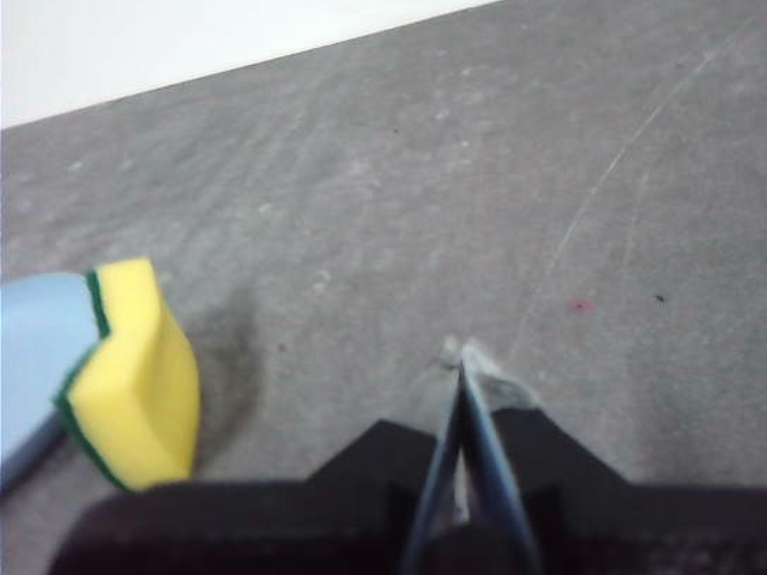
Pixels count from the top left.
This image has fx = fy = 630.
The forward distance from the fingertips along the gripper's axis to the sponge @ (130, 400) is 10.0 centimetres.
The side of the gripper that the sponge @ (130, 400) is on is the left.
